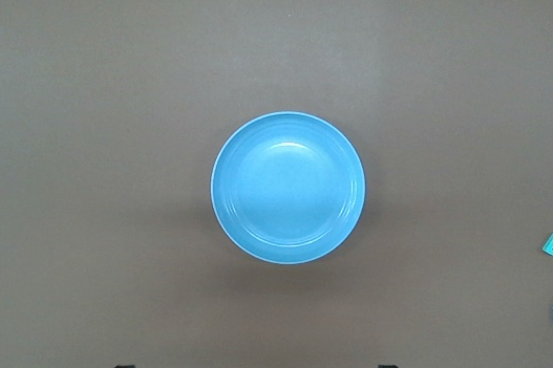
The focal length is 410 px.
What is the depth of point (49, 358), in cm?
61.0
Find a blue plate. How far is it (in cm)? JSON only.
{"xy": [288, 174], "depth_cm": 53.5}
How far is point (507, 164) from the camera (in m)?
0.53
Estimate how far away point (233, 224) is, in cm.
53.8
